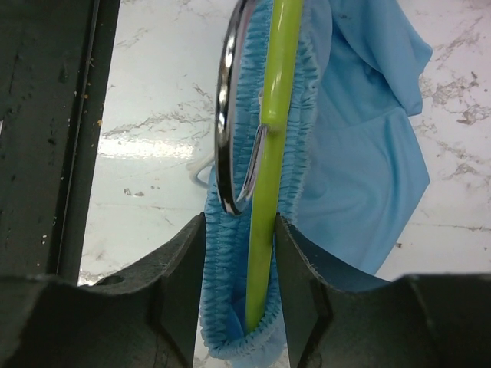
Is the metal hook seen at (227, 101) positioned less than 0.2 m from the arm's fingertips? yep
